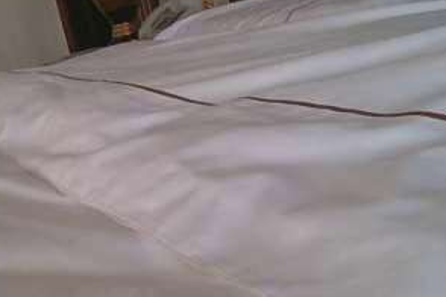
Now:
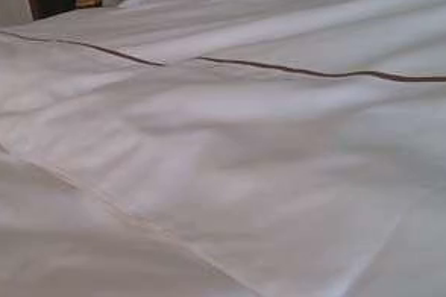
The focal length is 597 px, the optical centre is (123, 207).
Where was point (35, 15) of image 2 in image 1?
[72, 50]
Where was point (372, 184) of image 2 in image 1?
[435, 231]
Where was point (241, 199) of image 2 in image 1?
[303, 244]
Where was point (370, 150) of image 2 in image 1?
[430, 195]
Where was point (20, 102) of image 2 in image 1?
[71, 143]
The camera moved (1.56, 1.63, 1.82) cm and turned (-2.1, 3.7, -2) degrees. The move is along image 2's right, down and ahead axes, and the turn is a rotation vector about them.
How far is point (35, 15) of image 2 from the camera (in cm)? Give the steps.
In image 1: (72, 50)
Lens distortion: small
With the camera's turn undone = (72, 50) rotated by (2.1, -3.7, 2) degrees = (38, 23)
Disparity in y = 23 - 15 = 8 px, too small to triangulate
Depth by eye ≈ 344.3 cm
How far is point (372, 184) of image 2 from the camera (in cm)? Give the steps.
In image 1: (435, 231)
Lens distortion: small
With the camera's turn undone = (435, 231) rotated by (2.1, -3.7, 2) degrees = (387, 219)
Disparity in y = 219 - 184 = 35 px
Pixels from centre = 219 - 207 = 12 px
Depth = (focal length × move down - pixels from centre × move ahead) / disparity = (597 × 1.63 - 12 × 1.82) / 35 = (973.11 - 21.84) / 35 = 951.27 / 35 = 27.2 cm
